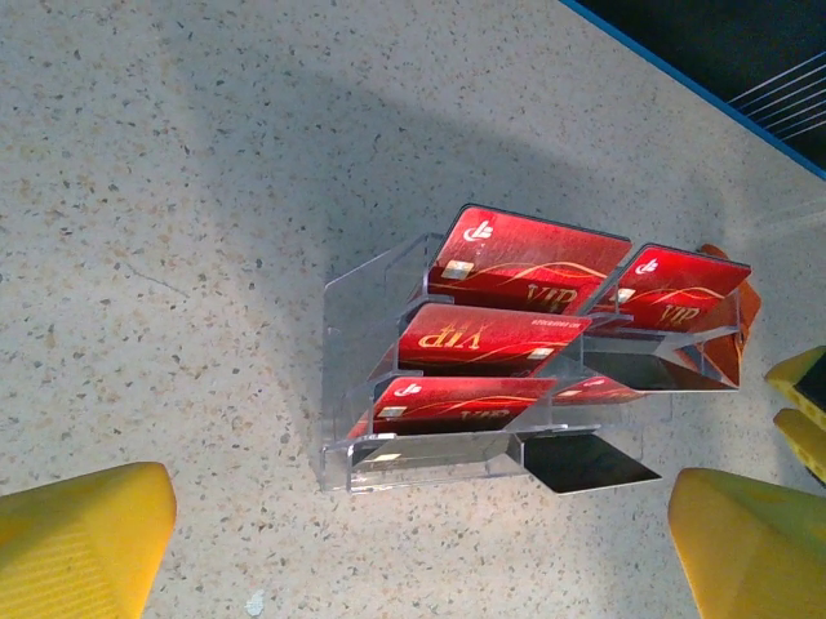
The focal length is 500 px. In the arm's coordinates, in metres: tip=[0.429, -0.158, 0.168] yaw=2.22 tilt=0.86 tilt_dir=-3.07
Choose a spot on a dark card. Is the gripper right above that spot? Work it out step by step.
Dark card: pixel (589, 462)
Going straight down, the gripper lands at: (235, 447)
Error right in the picture ~ 0.190 m
Error up in the picture ~ -0.010 m
Picture right, in the arm's axes = (cos(yaw), sin(yaw)) = (cos(2.22), sin(2.22)) = (-0.605, 0.797)
Picture up, in the arm's axes = (-sin(yaw), cos(yaw)) = (-0.797, -0.605)
Move = error right * picture right + error up * picture up = 0.190 * (-0.605, 0.797) + (-0.010) * (-0.797, -0.605) = (-0.107, 0.157) m
New position = tip + move = (0.429, -0.158) + (-0.107, 0.157) = (0.322, -0.001) m
Distance to move = sqrt((-0.107)**2 + 0.157**2) = 0.190 m
Lined up (within 0.02 m)? 0.190 >= 0.02, so no
